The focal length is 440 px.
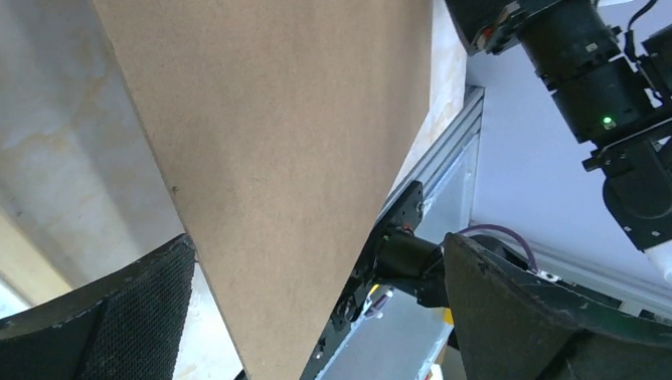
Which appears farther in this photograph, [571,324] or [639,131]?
[639,131]

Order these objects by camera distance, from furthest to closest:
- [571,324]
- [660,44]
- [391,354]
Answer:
[391,354]
[660,44]
[571,324]

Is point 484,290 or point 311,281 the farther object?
point 311,281

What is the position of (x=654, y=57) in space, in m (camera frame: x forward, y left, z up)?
(0.312, -0.225, 0.094)

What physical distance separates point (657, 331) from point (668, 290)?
0.778 metres

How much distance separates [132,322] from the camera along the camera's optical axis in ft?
0.316

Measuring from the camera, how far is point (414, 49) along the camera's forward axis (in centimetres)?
40.6

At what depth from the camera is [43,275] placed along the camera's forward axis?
0.197 meters

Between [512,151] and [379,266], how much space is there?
1.148 feet

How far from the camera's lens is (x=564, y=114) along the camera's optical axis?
1.171 ft

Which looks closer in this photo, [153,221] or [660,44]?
[153,221]

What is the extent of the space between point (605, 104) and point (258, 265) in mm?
288

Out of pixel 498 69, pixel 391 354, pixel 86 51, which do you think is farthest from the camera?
pixel 391 354

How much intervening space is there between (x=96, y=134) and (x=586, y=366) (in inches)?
8.08

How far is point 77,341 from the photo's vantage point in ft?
0.244

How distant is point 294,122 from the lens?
0.706 feet

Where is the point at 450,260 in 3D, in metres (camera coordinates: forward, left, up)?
(0.141, -0.036, -0.023)

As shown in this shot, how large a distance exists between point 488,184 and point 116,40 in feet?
2.380

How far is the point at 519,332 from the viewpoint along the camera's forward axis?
9.3 cm

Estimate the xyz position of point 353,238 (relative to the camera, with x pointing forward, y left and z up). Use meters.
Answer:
(0.341, -0.013, -0.038)

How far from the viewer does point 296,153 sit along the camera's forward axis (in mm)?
222

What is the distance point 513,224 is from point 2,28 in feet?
2.548

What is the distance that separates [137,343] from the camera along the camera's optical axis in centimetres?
9.9
